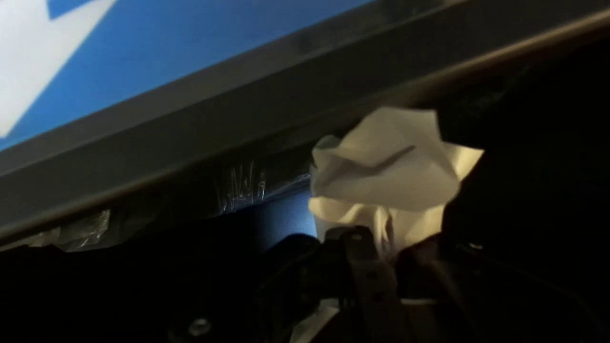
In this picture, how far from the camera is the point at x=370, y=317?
3.1 in.
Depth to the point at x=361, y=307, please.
3.3 in.
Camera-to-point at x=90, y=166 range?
3.8 in.
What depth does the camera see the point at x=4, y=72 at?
4.1 in.
